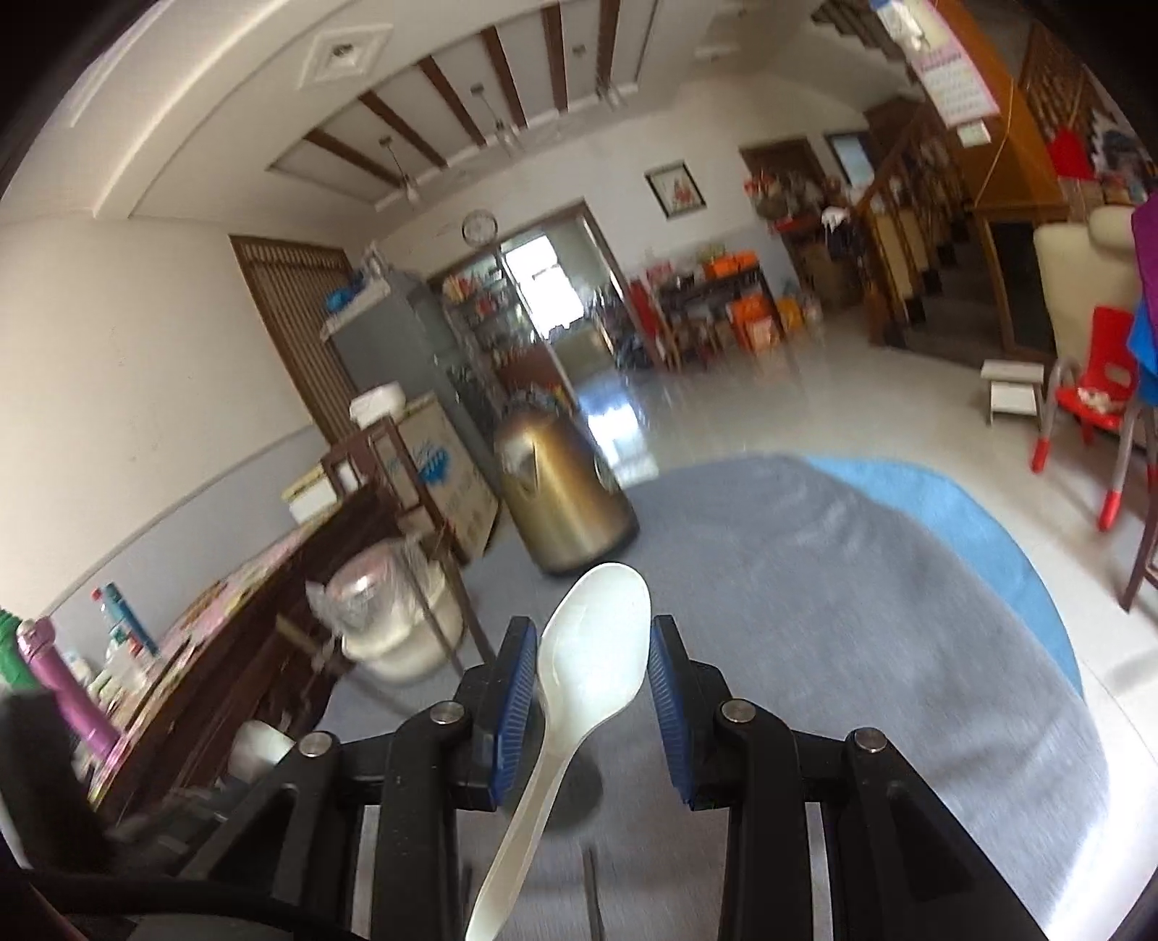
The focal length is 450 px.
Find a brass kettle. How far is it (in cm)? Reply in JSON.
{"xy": [572, 514], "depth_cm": 53.4}
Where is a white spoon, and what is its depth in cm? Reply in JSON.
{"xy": [593, 651], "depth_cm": 12.4}
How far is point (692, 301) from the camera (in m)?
3.685
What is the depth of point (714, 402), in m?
2.849
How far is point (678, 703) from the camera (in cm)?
8.5
